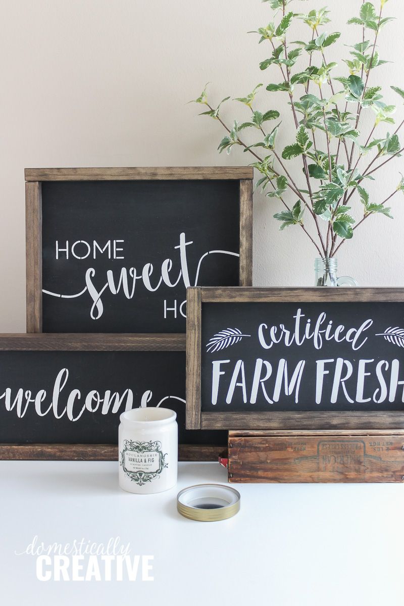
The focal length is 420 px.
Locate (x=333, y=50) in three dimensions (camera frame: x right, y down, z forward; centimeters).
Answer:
(29, -56, 92)

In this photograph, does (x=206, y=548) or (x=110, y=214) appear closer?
(x=206, y=548)

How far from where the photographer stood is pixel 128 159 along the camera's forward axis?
961 millimetres

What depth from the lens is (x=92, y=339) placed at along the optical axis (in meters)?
0.78

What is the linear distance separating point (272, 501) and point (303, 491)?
0.21 ft

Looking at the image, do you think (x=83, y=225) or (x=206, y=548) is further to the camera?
(x=83, y=225)

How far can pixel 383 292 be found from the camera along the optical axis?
700mm

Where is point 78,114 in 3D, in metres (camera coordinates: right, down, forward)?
(-0.28, -0.43, 0.96)

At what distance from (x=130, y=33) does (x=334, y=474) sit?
1.01 metres

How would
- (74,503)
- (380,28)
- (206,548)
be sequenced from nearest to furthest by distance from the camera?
1. (206,548)
2. (74,503)
3. (380,28)

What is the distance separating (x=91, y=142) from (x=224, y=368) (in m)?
0.62

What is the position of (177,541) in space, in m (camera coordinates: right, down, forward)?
(-0.03, 0.30, 0.53)

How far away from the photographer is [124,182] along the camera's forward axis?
0.83 metres

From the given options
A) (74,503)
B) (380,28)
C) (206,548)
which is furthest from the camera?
(380,28)

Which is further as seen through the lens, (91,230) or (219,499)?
(91,230)

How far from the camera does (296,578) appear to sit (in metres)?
0.47

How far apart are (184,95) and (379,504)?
2.93 ft

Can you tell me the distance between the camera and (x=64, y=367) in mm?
799

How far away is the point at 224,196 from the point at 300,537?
0.59 m

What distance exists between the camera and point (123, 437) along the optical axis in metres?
0.67

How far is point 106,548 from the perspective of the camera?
1.69 ft

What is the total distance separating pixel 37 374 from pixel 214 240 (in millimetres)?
429

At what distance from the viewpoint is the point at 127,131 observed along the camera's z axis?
0.96 meters
